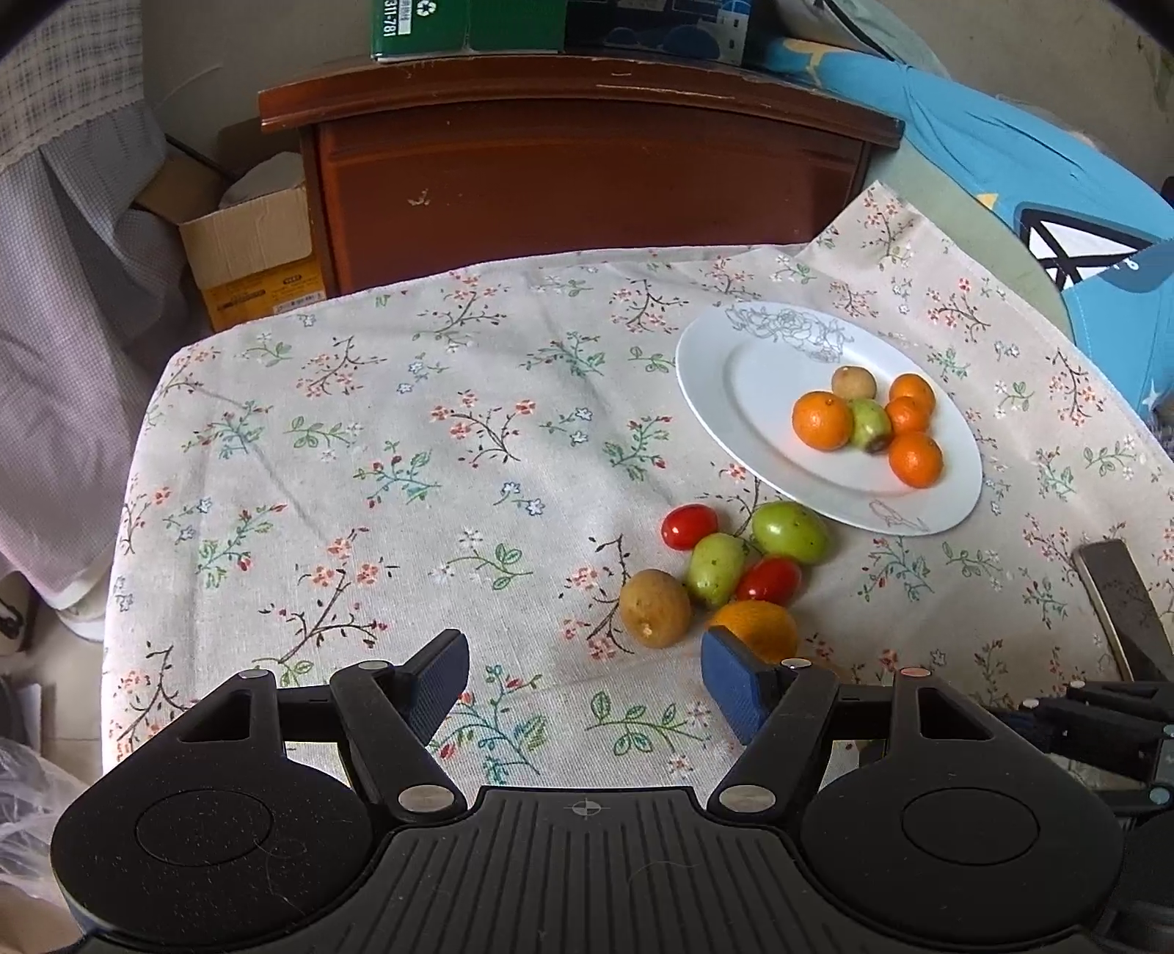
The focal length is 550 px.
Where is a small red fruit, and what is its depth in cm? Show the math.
Location: (690, 521)
Edges: (664, 541), (712, 509)
Size in pixels = sqrt((712 - 664)**2 + (541 - 509)**2) = 58 px
True size ~ 2.5 cm
Depth = focal length * true size / size in pixels = 550 * 2.5 / 58 = 23.7 cm
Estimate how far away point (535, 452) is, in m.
0.26
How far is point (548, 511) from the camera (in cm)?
24.2
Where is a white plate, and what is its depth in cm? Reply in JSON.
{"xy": [748, 359], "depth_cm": 32.3}
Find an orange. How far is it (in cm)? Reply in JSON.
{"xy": [821, 419], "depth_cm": 26.3}
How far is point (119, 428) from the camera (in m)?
0.36
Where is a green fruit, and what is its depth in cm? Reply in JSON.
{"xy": [784, 528], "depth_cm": 22.1}
